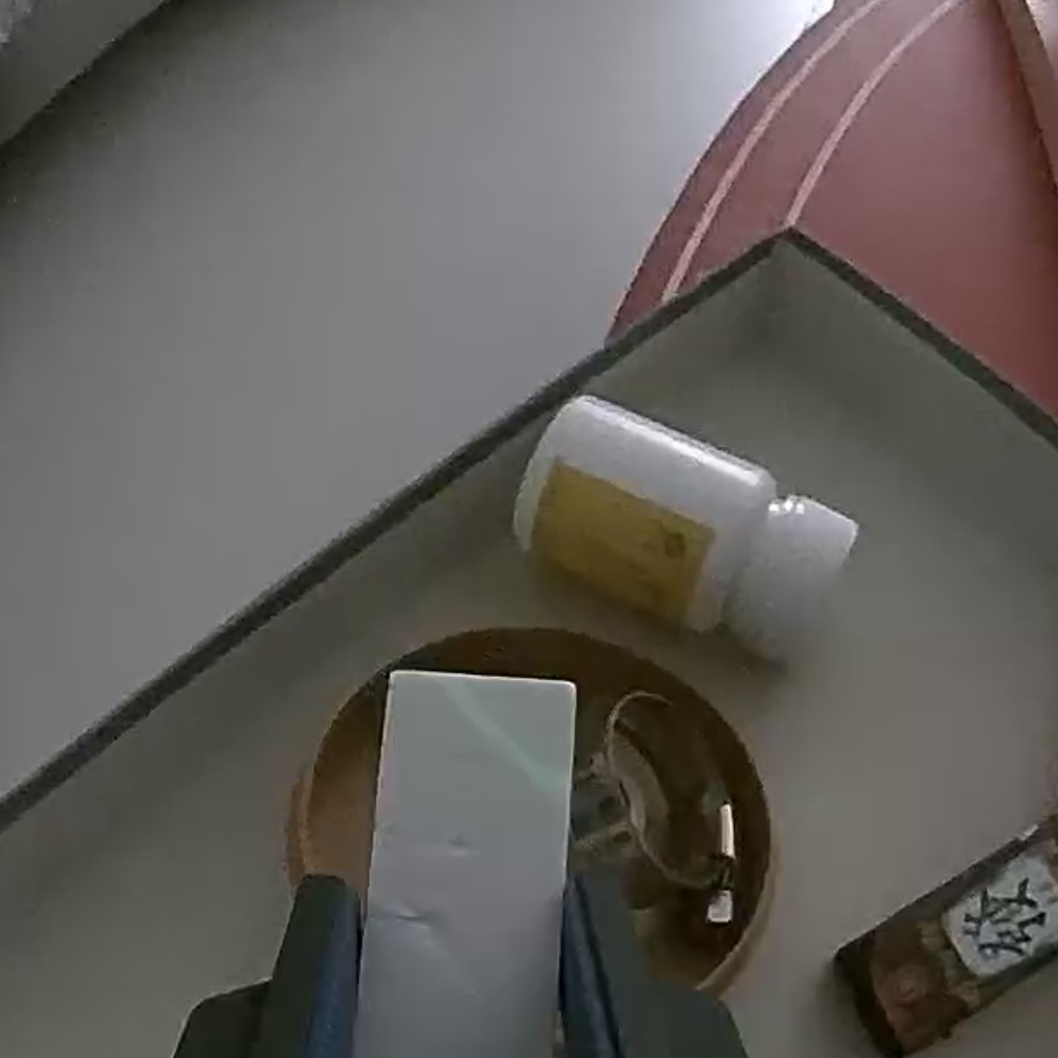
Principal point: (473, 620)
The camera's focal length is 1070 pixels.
- so where's the white bottle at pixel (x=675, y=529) relative to the camera? x, y, z please, in metres, axes x forward, y left, z up.
= (0.193, -0.041, 0.022)
